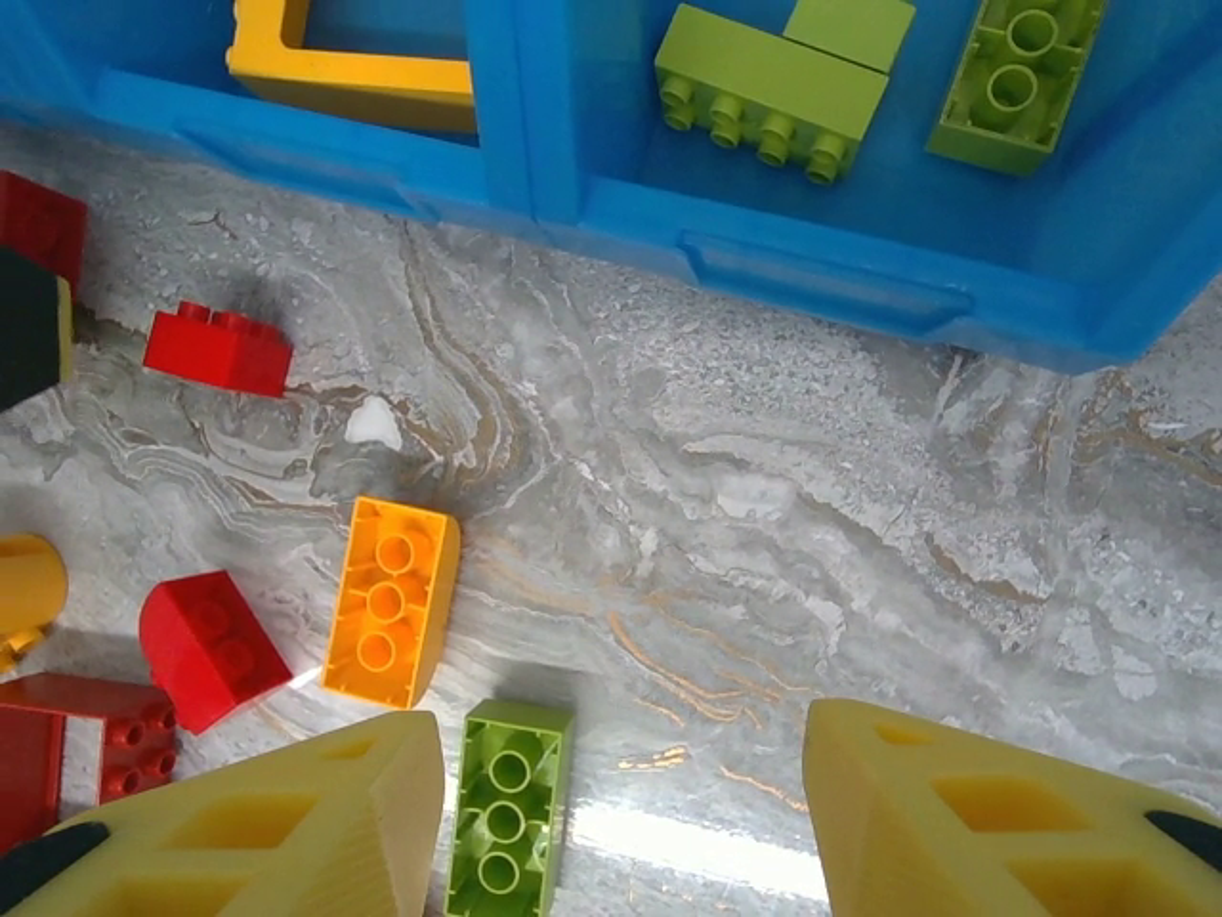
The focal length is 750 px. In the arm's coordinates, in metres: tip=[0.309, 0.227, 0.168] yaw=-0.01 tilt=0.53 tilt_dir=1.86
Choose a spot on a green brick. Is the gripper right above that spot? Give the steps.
Green brick: pixel (506, 803)
Spot straight below the gripper: (699, 598)
Gap right in the picture: about -0.059 m
Gap up in the picture: about -0.062 m
Picture right, in the arm's axes = (cos(yaw), sin(yaw)) = (cos(-0.01), sin(-0.01)) = (1.000, -0.010)
Picture up, in the arm's axes = (-sin(yaw), cos(yaw)) = (0.010, 1.000)
Move = gap right * picture right + gap up * picture up = -0.059 * (1.000, -0.010) + (-0.062) * (0.010, 1.000) = (-0.060, -0.061) m
Goal = tip + move = (0.309, 0.227) + (-0.060, -0.061) = (0.249, 0.166) m
Distance to move = sqrt((-0.060)^2 + (-0.061)^2) = 0.086 m
Lined up (within 0.02 m)? 0.086 >= 0.02, so no
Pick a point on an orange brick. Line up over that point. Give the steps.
Orange brick: pixel (390, 602)
Spot straight below the gripper: (699, 598)
Gap right in the picture: about -0.097 m
Gap up in the picture: about 0.001 m
Picture right, in the arm's axes = (cos(yaw), sin(yaw)) = (cos(-0.01), sin(-0.01)) = (1.000, -0.010)
Picture up, in the arm's axes = (-sin(yaw), cos(yaw)) = (0.010, 1.000)
Move = gap right * picture right + gap up * picture up = -0.097 * (1.000, -0.010) + 0.001 * (0.010, 1.000) = (-0.097, 0.002) m
Goal = tip + move = (0.309, 0.227) + (-0.097, 0.002) = (0.212, 0.229) m
Distance to move = sqrt((-0.097)^2 + 0.002^2) = 0.097 m
Already lined up (within 0.02 m)? 0.097 >= 0.02, so no
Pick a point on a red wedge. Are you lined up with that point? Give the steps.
Red wedge: pixel (214, 648)
Spot straight below the gripper: (699, 598)
Gap right in the picture: about -0.155 m
Gap up in the picture: about -0.014 m
Picture right, in the arm's axes = (cos(yaw), sin(yaw)) = (cos(-0.01), sin(-0.01)) = (1.000, -0.010)
Picture up, in the arm's axes = (-sin(yaw), cos(yaw)) = (0.010, 1.000)
Move = gap right * picture right + gap up * picture up = -0.155 * (1.000, -0.010) + (-0.014) * (0.010, 1.000) = (-0.155, -0.012) m
Goal = tip + move = (0.309, 0.227) + (-0.155, -0.012) = (0.154, 0.215) m
Distance to move = sqrt((-0.155)^2 + (-0.012)^2) = 0.155 m
Lined up (within 0.02 m)? 0.155 >= 0.02, so no
